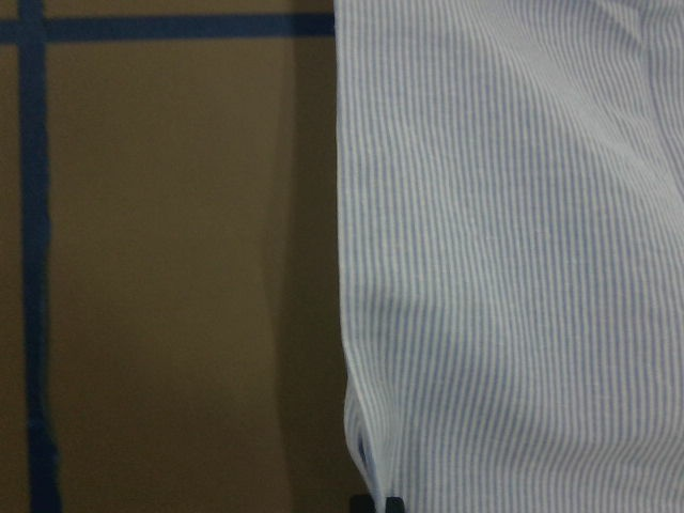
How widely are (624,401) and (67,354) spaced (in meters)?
0.20

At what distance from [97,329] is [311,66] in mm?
127

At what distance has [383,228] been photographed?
17.4 cm

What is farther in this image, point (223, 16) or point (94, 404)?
point (223, 16)

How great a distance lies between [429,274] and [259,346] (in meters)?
0.07

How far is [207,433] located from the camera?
0.579ft

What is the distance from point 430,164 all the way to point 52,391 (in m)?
0.16

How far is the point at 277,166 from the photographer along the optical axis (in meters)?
0.19

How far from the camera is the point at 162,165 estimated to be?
0.19 meters

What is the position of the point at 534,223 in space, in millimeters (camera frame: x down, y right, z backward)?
(-13, 71, -183)

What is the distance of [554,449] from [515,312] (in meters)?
0.05

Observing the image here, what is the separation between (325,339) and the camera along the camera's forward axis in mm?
185

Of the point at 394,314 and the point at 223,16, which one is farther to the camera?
the point at 223,16

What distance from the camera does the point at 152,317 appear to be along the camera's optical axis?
7.06 inches

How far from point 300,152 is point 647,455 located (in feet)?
0.56

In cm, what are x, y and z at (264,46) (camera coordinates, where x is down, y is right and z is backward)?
(-8.3, -3.1, -19.5)

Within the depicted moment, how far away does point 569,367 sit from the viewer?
17.8cm

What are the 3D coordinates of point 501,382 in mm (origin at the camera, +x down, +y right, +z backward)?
(42, 54, -170)

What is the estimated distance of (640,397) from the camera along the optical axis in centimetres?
17.6

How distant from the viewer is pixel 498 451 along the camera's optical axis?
17.5cm
